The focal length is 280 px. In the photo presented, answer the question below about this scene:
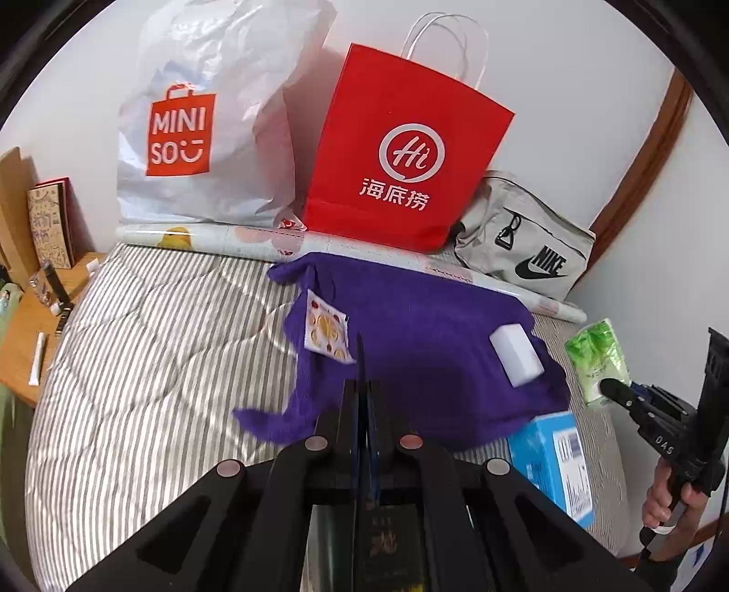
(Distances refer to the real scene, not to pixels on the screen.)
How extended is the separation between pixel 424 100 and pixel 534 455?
0.418 meters

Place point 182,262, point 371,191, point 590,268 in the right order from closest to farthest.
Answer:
point 182,262 < point 371,191 < point 590,268

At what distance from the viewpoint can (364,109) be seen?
257 mm

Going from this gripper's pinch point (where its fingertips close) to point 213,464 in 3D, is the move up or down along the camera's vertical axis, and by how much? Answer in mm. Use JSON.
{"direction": "down", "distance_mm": 87}

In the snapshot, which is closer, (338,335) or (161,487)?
(161,487)

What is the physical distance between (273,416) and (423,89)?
14.63 inches

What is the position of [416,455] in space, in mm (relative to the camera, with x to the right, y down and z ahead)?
(15, 38, 68)

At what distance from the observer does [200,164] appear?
0.224 metres

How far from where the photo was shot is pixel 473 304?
38.0cm

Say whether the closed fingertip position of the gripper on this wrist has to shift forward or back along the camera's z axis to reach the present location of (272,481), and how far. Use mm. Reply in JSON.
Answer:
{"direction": "back", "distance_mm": 73}

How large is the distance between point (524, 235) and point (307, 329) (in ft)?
1.262

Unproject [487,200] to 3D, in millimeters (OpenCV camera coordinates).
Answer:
(206, -188, 392)

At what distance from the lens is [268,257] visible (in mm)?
315

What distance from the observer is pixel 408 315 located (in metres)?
0.347

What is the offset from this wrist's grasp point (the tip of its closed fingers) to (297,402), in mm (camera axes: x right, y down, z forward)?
(-49, 33, 78)

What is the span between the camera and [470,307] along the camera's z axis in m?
0.380

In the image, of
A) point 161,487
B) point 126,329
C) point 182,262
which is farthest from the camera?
point 182,262

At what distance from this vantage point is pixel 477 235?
1.394 ft

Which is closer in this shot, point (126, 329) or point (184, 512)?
point (184, 512)

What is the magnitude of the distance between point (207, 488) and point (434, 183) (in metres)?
0.392

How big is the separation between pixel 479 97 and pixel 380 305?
0.301 meters

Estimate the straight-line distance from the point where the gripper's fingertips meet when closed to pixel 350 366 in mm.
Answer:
143

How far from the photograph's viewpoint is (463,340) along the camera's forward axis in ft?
1.145

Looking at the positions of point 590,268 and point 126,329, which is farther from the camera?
point 590,268

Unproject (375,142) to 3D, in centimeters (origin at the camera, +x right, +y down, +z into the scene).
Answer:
(1.8, -21.2, 29.3)

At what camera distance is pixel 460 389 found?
0.985ft

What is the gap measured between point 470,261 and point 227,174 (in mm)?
387
